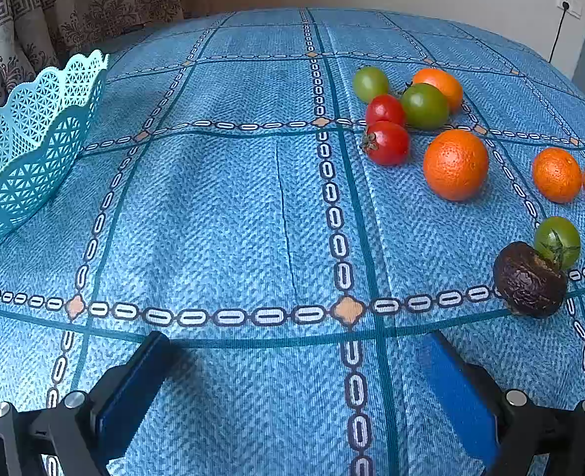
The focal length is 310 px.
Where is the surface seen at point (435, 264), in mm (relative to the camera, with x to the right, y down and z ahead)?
(65, 12, 129)

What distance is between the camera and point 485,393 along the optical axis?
0.211ft

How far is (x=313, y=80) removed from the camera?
23.1cm

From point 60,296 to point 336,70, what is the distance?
266 mm

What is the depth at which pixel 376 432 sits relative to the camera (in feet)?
0.29

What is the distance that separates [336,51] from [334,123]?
0.14 meters

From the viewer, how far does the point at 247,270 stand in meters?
0.13

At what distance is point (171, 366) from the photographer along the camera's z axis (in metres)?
0.10

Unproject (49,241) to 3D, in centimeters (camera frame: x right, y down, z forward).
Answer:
(-14.4, 0.0, 13.9)

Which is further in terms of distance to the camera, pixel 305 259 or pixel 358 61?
pixel 358 61

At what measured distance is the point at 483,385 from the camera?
0.223ft

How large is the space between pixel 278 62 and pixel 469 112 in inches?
6.99

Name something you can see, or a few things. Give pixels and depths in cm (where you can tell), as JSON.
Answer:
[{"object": "blue woven cloth", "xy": [216, 222], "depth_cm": 14.5}, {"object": "lattice plastic basket", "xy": [8, 163]}]

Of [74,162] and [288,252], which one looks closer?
[288,252]

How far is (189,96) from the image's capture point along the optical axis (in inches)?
8.69

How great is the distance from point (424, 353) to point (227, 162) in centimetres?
14.1

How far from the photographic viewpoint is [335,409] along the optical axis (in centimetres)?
9.5

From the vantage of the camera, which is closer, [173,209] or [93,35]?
[173,209]
